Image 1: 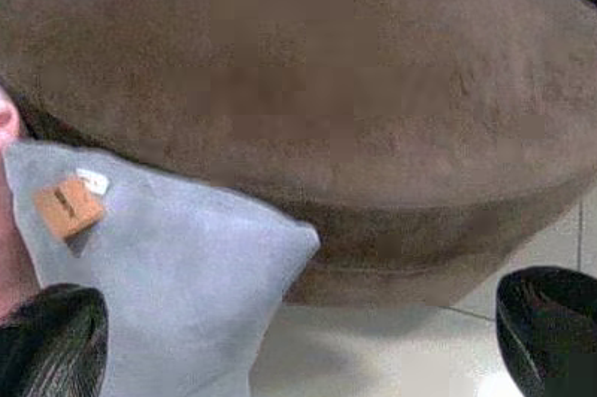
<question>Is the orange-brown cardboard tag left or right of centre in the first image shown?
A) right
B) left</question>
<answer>B) left</answer>
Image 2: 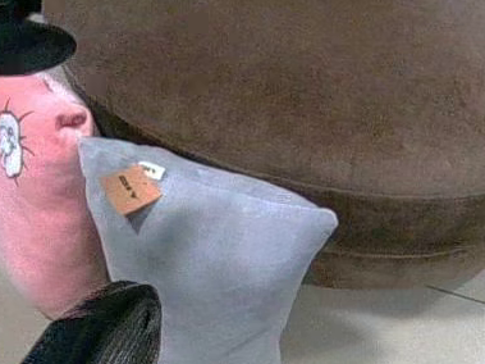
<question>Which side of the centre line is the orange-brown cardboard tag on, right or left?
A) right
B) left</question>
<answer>B) left</answer>
